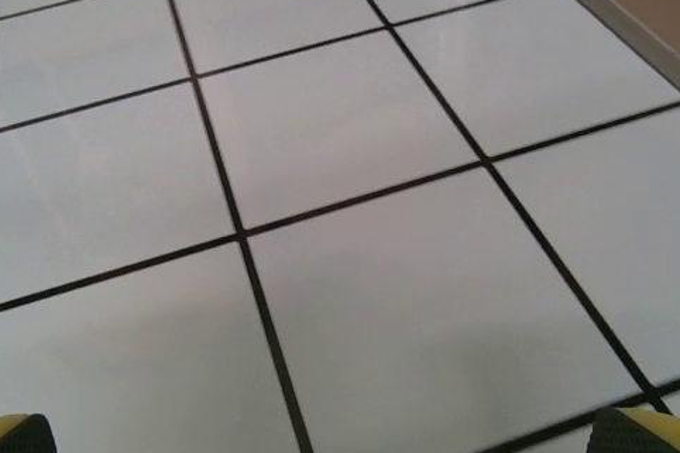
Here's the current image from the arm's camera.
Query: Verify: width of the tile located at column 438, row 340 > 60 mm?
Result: yep
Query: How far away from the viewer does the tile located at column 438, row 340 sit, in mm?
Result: 178 mm
